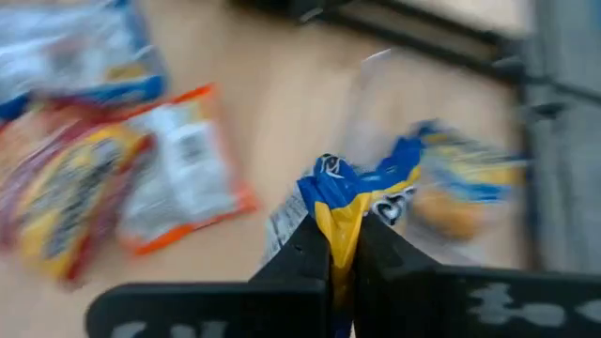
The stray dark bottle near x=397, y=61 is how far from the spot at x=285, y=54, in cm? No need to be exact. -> I don't see a stray dark bottle.
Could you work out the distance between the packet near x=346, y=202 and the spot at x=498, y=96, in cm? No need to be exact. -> 43 cm
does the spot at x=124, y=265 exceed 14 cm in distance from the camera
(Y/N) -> Y
